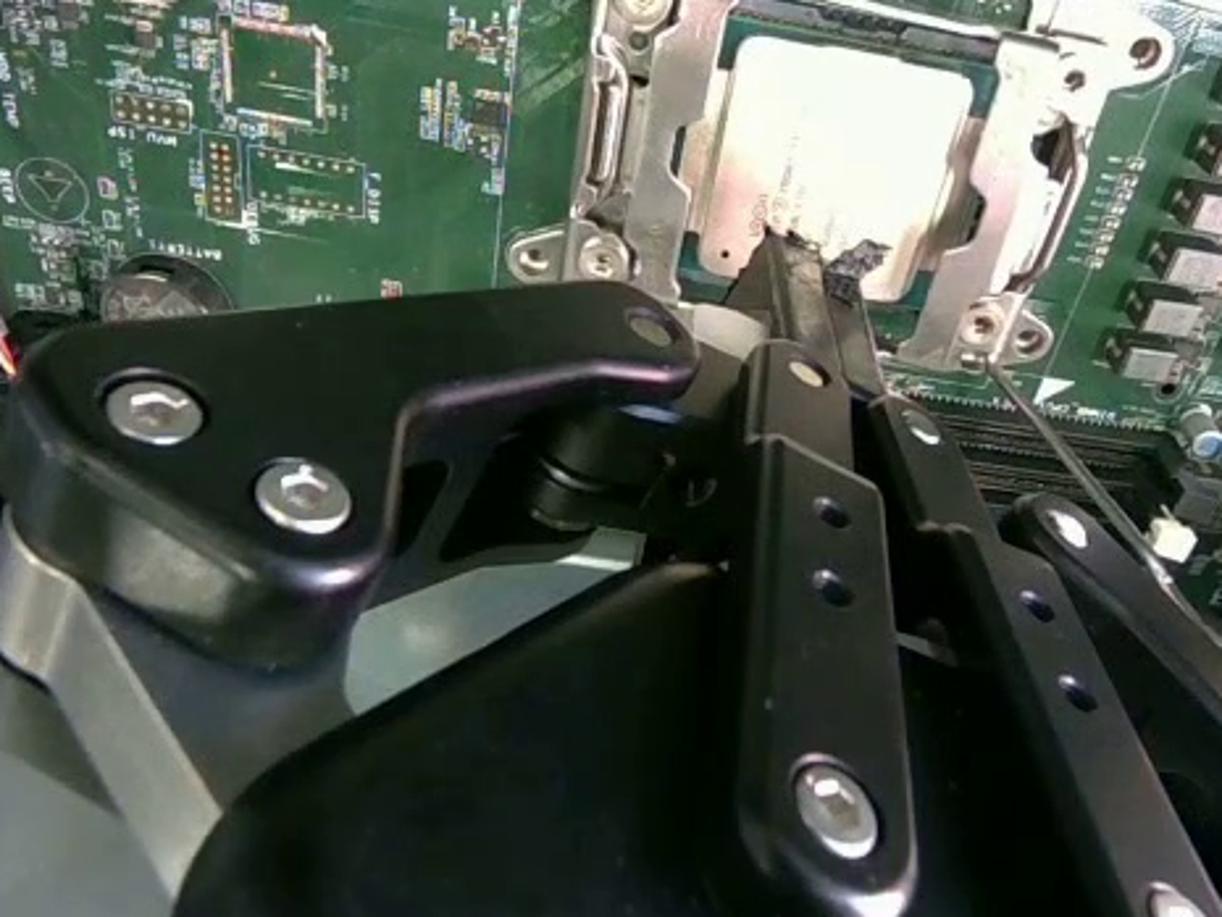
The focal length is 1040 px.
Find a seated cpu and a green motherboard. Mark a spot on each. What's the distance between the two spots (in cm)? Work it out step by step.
Seated cpu: at (839, 137), depth ≈ 16.8 cm
Green motherboard: at (327, 137), depth ≈ 17.6 cm
Offset across the image ≈ 8.6 cm
Depth offset = 17.6 − 16.8 = 0.8 cm
Straight-line distance = √(offset across the image² + depth offset²) = √(8.6² + 0.8²) = 8.6 cm
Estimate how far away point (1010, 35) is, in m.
0.15
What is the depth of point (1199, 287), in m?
0.18
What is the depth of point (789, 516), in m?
0.09
